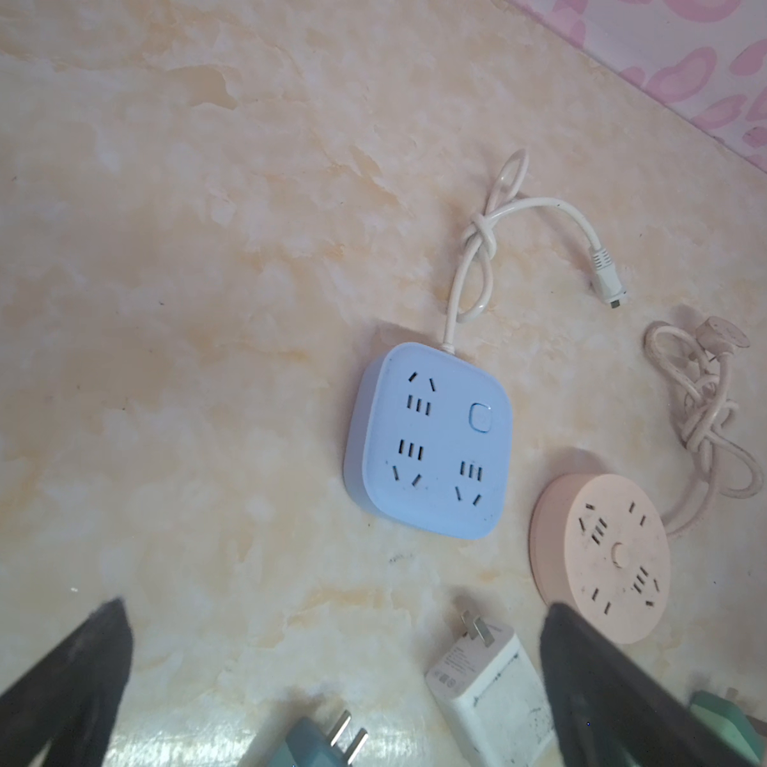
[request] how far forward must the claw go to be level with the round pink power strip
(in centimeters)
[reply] Approximately 13.9 cm.
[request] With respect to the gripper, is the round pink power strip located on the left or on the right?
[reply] Confirmed: right.
